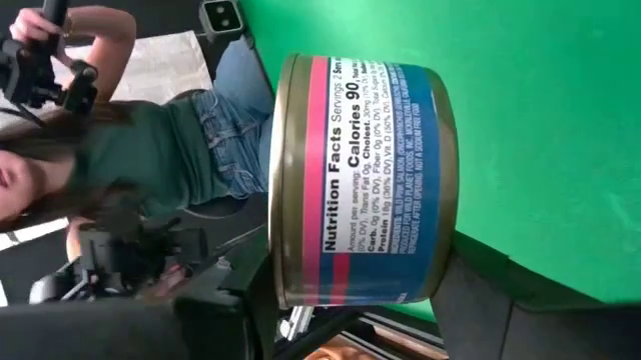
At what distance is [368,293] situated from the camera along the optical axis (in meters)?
0.09

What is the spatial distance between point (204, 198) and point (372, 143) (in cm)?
83.4

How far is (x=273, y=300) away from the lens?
0.268ft

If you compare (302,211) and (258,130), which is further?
(258,130)

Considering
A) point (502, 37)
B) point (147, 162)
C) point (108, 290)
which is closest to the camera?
point (502, 37)

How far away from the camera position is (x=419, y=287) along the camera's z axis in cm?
8.7

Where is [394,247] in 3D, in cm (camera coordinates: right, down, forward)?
(1.8, 1.7, 8.0)

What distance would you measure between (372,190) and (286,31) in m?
0.35

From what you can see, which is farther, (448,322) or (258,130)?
(258,130)

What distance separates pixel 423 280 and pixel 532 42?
170 mm

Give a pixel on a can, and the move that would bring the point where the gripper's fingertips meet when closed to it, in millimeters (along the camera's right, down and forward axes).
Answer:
[363,180], offset (0, -18, -32)

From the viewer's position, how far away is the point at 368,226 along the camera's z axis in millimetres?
78

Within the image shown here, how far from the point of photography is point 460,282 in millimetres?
76

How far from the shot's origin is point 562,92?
17.9 cm

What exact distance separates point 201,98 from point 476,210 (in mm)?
739

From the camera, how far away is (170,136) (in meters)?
0.78

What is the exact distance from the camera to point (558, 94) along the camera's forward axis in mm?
181

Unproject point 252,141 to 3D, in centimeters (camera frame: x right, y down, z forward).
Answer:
(-16.7, -9.4, 81.9)
